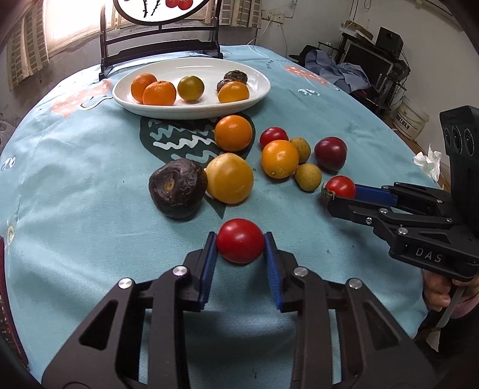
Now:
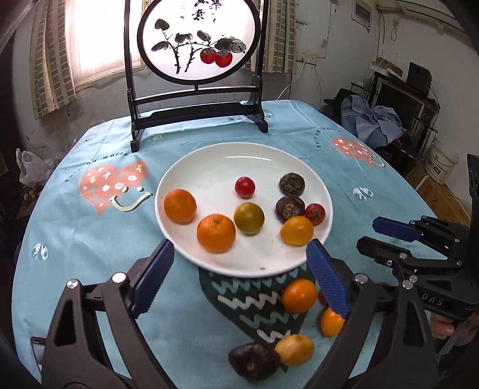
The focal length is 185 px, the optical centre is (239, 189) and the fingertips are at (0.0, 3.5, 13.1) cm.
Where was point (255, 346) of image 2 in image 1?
[179, 162]
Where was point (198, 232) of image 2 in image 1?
[143, 94]
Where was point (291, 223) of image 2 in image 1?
[226, 85]
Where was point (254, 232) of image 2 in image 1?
[194, 98]
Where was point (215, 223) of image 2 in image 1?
[158, 83]
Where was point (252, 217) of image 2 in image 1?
[192, 84]
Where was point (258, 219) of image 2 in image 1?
[198, 87]
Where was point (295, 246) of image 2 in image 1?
[230, 102]
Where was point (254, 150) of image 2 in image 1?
[204, 61]
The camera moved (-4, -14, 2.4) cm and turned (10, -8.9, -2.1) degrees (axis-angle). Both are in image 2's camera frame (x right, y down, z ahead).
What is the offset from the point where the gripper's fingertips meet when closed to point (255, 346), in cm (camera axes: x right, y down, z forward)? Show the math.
Match in image 1: (179, 162)
Lens distortion: too large to triangulate
Depth by eye ~ 12.0 cm
Right of the camera ~ 1.4 cm
Down from the camera ~ 14.0 cm
From the fingertips = (right, down, depth) - fingertips = (1.4, 14.0, 12.0) - (0.0, 3.5, 13.1) = (1.4, 10.5, -1.1) cm
If I closed now, would that point be between the fingertips? no
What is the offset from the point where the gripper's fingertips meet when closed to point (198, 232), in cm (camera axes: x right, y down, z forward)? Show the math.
Match in image 1: (143, 94)
Lens distortion: too large to triangulate
Depth by eye ~ 20.1 cm
Right of the camera ~ -4.7 cm
Down from the camera ~ 4.8 cm
From the fingertips = (right, down, depth) - fingertips = (-4.7, 4.8, 20.1) - (0.0, 3.5, 13.1) = (-4.7, 1.3, 7.0) cm
If I closed now, would that point be between the fingertips? no
